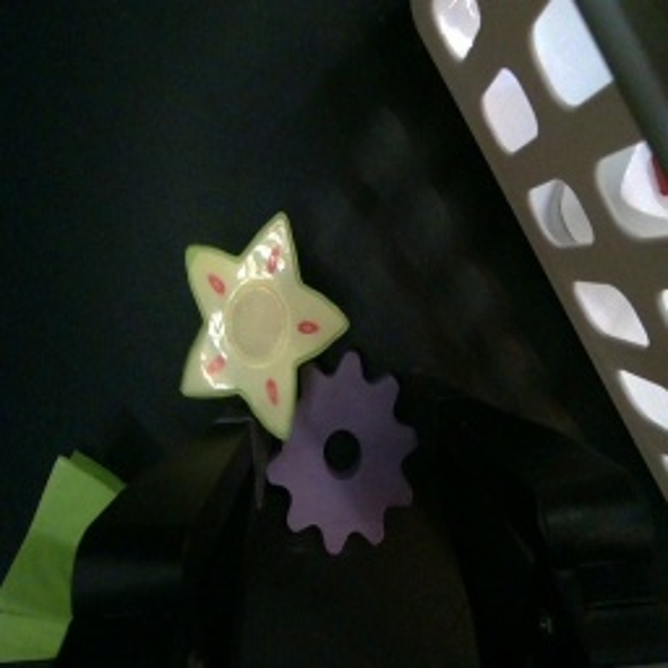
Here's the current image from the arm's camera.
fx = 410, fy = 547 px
Input: I wonder if pixel (118, 606) is further away from the camera than pixel (379, 296).
Output: No.
Input: What's the camera depth reading for pixel (611, 538)?
Output: Roughly 7.1cm.
Input: Determine the distance from pixel (395, 301) to pixel (118, 606).
Output: Roughly 9.9cm.
Input: If I'm looking through this camera, how far away is pixel (395, 301)?
Output: Roughly 13.7cm.
Input: Please determine whether pixel (416, 640) is closer to the camera than pixel (160, 619).
Output: No.
Input: Can you estimate how far pixel (611, 538) is from pixel (160, 619)?
Output: Roughly 7.9cm.
Input: depth of pixel (416, 554)
Output: Roughly 13.9cm.
